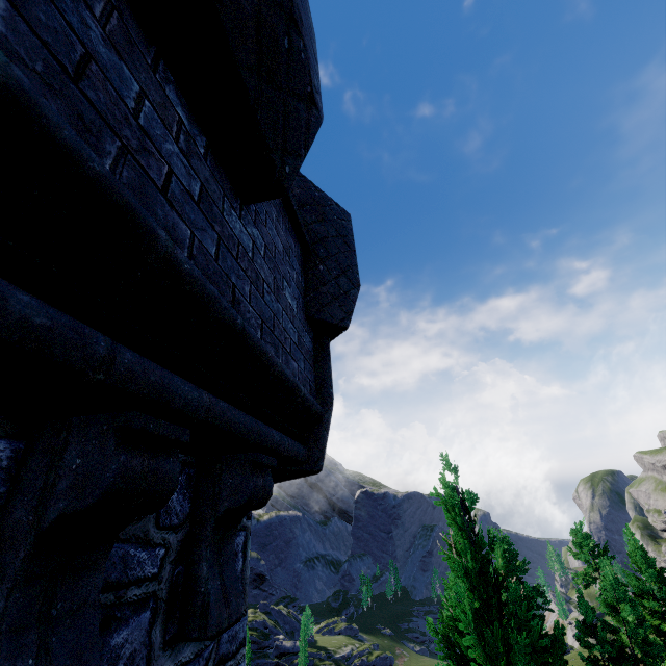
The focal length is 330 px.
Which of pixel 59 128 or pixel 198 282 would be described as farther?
pixel 198 282

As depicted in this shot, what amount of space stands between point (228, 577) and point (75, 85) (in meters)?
2.23

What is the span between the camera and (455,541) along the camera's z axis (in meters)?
5.55

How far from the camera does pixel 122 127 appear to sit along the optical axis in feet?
3.38

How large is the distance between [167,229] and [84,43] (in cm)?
52

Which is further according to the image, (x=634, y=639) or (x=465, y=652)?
(x=634, y=639)

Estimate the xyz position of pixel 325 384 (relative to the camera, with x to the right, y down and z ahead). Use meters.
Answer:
(-0.08, 0.50, 3.26)

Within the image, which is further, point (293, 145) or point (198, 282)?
point (293, 145)

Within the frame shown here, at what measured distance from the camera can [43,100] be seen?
0.71 meters

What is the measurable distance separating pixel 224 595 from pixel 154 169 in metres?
2.04

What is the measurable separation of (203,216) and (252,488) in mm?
1433

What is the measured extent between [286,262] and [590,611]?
3420 centimetres

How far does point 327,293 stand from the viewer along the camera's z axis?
11.4 feet

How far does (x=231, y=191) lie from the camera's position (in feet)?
6.00

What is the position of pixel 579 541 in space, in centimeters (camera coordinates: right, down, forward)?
(2457, 2083, 3325)

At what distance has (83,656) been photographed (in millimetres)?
1000

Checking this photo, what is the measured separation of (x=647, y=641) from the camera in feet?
74.6

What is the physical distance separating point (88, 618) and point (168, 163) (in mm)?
1566

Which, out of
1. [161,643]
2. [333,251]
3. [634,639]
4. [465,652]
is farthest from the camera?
[634,639]

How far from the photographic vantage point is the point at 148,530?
5.02 ft

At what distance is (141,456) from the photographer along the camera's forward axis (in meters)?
1.08

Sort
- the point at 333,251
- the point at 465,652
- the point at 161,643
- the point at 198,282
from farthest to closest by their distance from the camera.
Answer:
the point at 465,652 > the point at 333,251 > the point at 161,643 > the point at 198,282

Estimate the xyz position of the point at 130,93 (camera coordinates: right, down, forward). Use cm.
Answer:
(-67, -79, 110)
